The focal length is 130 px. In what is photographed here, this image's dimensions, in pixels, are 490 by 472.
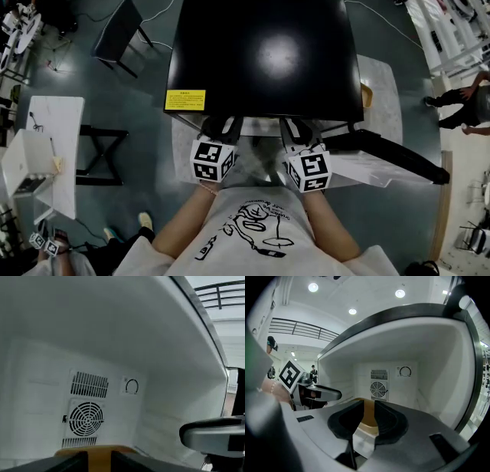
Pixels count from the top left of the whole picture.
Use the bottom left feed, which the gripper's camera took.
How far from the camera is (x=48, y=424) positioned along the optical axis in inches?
8.06

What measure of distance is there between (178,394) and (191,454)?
13.7 centimetres

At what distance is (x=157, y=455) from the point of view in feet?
0.946

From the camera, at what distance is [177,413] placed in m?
0.285

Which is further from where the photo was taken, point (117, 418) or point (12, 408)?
point (117, 418)

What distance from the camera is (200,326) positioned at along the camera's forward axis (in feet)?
0.330

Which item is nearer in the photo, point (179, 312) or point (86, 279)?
point (86, 279)

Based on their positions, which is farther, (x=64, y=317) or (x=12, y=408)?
(x=12, y=408)

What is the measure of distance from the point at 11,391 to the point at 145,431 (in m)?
0.338

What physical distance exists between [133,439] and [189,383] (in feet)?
0.741

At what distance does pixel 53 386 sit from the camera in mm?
212

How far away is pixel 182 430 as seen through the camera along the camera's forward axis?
0.168 meters

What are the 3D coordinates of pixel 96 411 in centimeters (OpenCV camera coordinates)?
(-5.4, 8.2, 26.4)

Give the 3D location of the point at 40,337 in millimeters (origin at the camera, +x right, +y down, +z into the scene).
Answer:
(-130, -64, 176)

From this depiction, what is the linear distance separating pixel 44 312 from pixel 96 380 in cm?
18.8

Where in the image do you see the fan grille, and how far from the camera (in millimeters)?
[84,419], 244 millimeters

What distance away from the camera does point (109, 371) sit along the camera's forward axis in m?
0.292

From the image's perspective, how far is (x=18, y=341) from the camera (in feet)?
0.535
